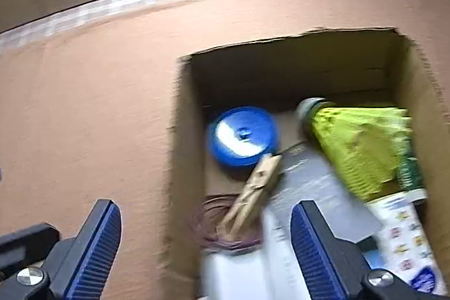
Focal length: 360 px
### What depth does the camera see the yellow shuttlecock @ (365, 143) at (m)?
0.206 m from the camera.

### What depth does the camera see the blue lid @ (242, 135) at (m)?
0.260 m from the camera.

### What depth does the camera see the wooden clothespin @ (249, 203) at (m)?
0.220 m from the camera.

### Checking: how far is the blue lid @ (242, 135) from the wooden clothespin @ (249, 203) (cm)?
Straight line: 5.8 cm.

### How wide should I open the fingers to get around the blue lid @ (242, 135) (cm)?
Something like 5.0 cm.

